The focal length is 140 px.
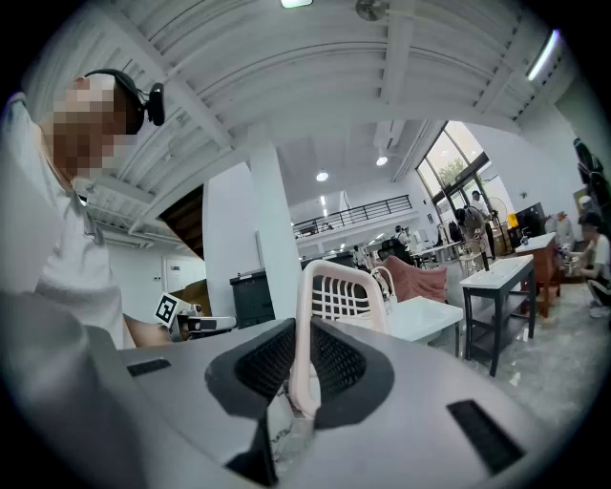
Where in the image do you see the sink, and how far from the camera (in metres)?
(426, 317), 0.716 metres

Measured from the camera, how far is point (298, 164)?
569.6 centimetres

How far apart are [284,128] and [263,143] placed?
310mm

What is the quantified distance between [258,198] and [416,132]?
624.5cm

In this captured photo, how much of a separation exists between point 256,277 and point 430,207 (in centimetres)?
718.1

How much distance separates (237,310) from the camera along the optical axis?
125.5 cm

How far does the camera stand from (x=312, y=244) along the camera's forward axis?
21.677 feet

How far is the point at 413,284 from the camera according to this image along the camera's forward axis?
3.954 ft

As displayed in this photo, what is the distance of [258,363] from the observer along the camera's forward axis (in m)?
0.062

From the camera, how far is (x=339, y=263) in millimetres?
1235

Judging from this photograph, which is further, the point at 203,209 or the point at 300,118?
the point at 203,209

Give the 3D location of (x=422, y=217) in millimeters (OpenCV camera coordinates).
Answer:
(5374, -1333, 5527)

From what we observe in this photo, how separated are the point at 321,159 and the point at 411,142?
12.313ft

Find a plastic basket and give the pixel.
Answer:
(340, 295)

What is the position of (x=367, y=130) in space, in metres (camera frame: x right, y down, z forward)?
(2.282, -4.333, 4.294)

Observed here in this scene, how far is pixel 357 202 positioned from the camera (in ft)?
22.059

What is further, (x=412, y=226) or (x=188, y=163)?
(x=412, y=226)

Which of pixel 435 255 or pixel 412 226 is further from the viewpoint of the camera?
pixel 412 226

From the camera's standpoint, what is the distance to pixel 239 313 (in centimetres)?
124.7
